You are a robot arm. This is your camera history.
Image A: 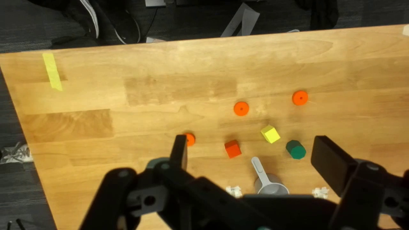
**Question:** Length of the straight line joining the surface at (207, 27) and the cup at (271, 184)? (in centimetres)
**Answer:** 90.9

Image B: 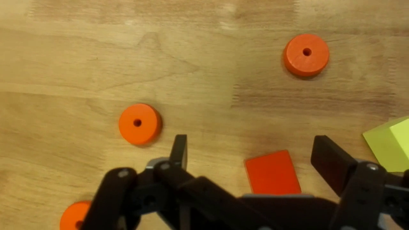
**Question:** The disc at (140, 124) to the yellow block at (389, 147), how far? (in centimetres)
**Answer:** 19.9

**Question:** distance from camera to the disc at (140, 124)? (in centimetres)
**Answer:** 21.1

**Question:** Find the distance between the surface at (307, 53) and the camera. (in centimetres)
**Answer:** 20.5

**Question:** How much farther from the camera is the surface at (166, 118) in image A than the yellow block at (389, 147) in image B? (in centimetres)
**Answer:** 41.8

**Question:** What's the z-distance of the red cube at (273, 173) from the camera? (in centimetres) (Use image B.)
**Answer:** 16.9

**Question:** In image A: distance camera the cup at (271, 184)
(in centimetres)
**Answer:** 63.4

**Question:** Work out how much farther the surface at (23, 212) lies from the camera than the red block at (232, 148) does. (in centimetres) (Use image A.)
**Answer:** 94.9

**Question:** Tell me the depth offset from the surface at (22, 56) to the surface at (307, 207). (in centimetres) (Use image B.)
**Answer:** -14.9

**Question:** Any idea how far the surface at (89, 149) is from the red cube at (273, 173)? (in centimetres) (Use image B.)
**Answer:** 16.4

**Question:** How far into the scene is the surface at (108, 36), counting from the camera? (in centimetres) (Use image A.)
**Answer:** 121.5

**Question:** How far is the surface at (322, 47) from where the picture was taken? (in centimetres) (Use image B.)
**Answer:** 19.9

